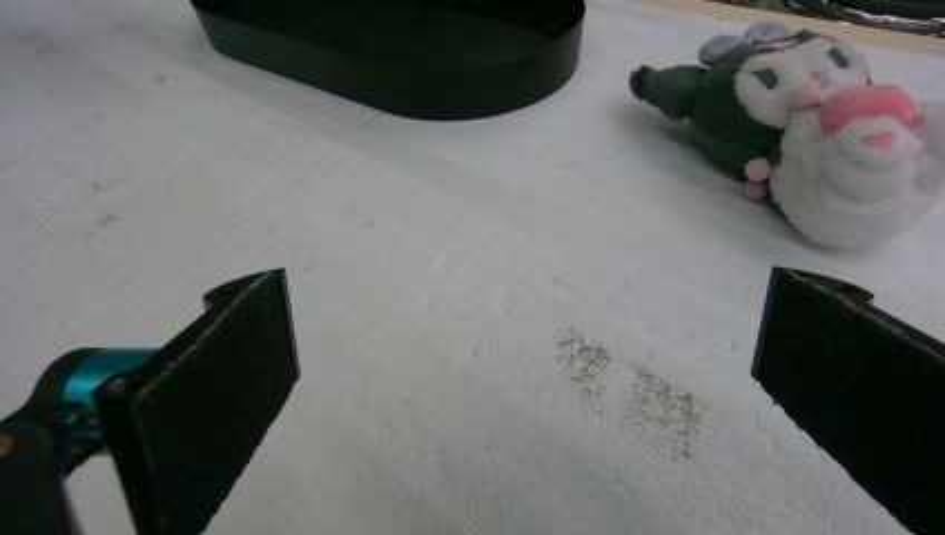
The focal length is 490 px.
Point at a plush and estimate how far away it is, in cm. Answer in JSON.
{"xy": [827, 141], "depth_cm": 16.5}
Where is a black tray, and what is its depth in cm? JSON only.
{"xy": [486, 50], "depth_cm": 31.6}
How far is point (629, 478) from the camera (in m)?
0.137
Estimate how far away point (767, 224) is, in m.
0.200
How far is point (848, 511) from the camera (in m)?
0.128
